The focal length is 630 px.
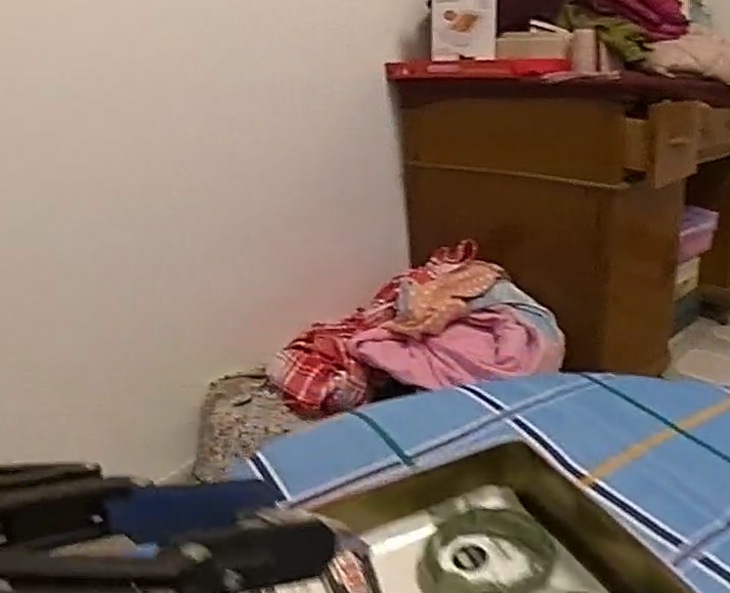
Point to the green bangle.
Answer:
[486,555]

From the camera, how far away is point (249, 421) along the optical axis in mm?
1223

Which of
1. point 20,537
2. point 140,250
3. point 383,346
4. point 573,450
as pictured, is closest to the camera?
point 20,537

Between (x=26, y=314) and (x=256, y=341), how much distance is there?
522 millimetres

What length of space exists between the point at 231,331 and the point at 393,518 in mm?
1052

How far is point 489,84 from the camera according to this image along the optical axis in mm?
1268

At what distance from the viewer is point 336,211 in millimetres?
1433

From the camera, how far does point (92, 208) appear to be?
41.89 inches

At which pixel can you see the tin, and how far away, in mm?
[609,535], 252 mm

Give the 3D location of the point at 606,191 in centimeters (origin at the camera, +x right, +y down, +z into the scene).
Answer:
(44.7, -21.7, 113.8)

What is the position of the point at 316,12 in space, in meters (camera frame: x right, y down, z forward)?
(-0.135, -0.614, 1.263)

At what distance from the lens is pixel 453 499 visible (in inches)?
12.62

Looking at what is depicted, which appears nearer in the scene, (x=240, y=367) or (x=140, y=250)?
(x=140, y=250)

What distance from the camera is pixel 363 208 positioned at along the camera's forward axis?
1486 millimetres

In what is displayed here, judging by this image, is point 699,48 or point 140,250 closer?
point 140,250

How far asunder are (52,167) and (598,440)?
99.9 centimetres

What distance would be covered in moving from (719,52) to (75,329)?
156.4cm

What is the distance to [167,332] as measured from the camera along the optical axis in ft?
3.998

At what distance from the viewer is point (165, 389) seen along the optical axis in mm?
1234
